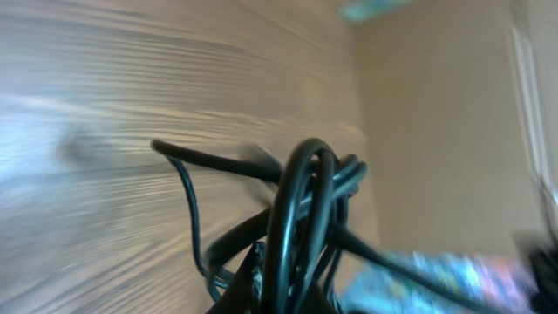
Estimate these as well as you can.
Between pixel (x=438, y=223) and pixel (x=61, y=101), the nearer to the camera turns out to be pixel (x=61, y=101).
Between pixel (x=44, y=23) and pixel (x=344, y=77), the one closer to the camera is pixel (x=44, y=23).
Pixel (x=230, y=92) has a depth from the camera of 46.9cm.
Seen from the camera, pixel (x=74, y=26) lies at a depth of 29.3cm.
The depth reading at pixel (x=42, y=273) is 24.8cm.
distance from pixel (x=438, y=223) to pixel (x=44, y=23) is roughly 97.3cm
